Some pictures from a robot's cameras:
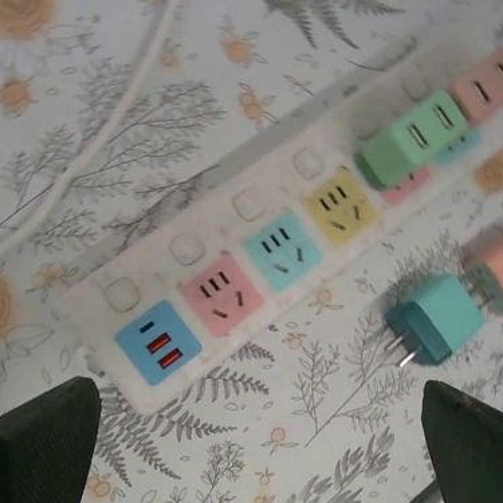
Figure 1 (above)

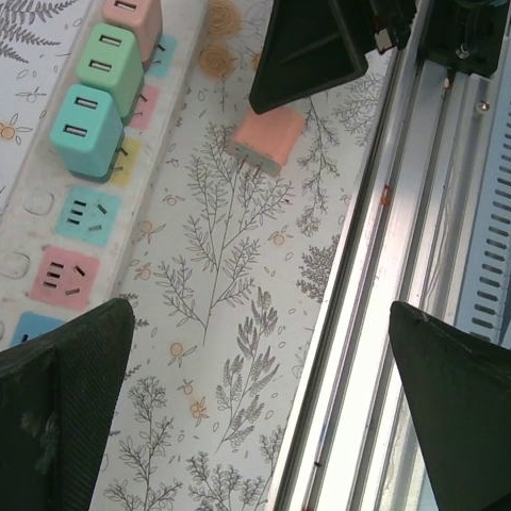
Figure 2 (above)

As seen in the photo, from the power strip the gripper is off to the right.
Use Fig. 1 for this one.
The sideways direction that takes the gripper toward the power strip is left.
